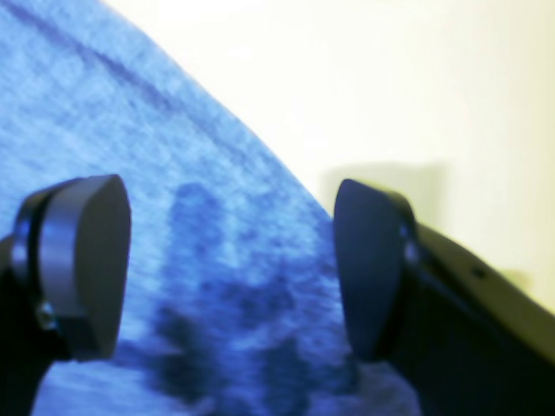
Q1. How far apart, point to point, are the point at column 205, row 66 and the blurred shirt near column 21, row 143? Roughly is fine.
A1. 8 centimetres

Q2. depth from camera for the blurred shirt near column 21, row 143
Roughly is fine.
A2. 16 centimetres

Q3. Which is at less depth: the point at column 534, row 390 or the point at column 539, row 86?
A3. the point at column 534, row 390

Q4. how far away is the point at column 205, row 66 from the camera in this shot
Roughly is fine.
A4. 16 centimetres

